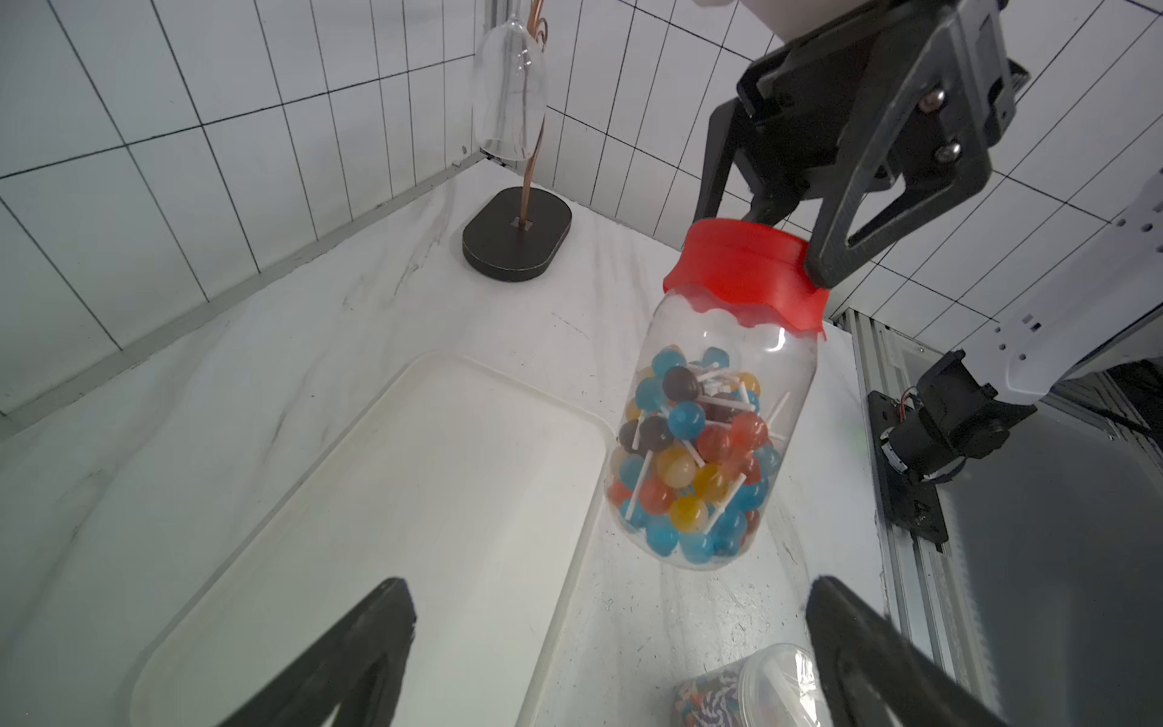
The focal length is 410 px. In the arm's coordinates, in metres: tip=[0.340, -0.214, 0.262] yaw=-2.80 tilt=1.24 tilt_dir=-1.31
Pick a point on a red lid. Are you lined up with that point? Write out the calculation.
Red lid: pixel (741, 258)
Going straight down, the gripper lands at: (513, 716)
Gap right in the picture ≈ 0.047 m
Gap up in the picture ≈ 0.105 m
Picture right, in the arm's axes = (cos(yaw), sin(yaw)) = (cos(-2.80), sin(-2.80)) = (-0.942, -0.335)
Picture up, in the arm's axes = (-sin(yaw), cos(yaw)) = (0.335, -0.942)
Move = gap right * picture right + gap up * picture up = 0.047 * (-0.942, -0.335) + 0.105 * (0.335, -0.942) = (-0.009, -0.115) m
Target = tip + move = (0.340, -0.214) + (-0.009, -0.115) = (0.331, -0.329) m
Distance to move = sqrt((-0.009)^2 + (-0.115)^2) = 0.115 m
Lined up (within 0.02 m)? 0.115 >= 0.02, so no
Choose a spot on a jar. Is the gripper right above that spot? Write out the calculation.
Jar: pixel (724, 369)
Going straight down, the gripper lands at: (513, 716)
Gap right in the picture ≈ 0.049 m
Gap up in the picture ≈ 0.078 m
Picture right, in the arm's axes = (cos(yaw), sin(yaw)) = (cos(-2.80), sin(-2.80)) = (-0.942, -0.335)
Picture up, in the arm's axes = (-sin(yaw), cos(yaw)) = (0.335, -0.942)
Move = gap right * picture right + gap up * picture up = 0.049 * (-0.942, -0.335) + 0.078 * (0.335, -0.942) = (-0.020, -0.090) m
Target = tip + move = (0.340, -0.214) + (-0.020, -0.090) = (0.320, -0.304) m
Distance to move = sqrt((-0.020)^2 + (-0.090)^2) = 0.092 m
Lined up (within 0.02 m)? 0.092 >= 0.02, so no
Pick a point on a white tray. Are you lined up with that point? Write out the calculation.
White tray: pixel (450, 495)
Going straight down, the gripper lands at: (513, 716)
Gap right in the picture ≈ -0.070 m
Gap up in the picture ≈ 0.130 m
Picture right, in the arm's axes = (cos(yaw), sin(yaw)) = (cos(-2.80), sin(-2.80)) = (-0.942, -0.335)
Picture up, in the arm's axes = (-sin(yaw), cos(yaw)) = (0.335, -0.942)
Move = gap right * picture right + gap up * picture up = -0.070 * (-0.942, -0.335) + 0.130 * (0.335, -0.942) = (0.109, -0.099) m
Target = tip + move = (0.340, -0.214) + (0.109, -0.099) = (0.449, -0.313) m
Distance to move = sqrt(0.109^2 + (-0.099)^2) = 0.147 m
Lined up (within 0.02 m)? 0.147 >= 0.02, so no
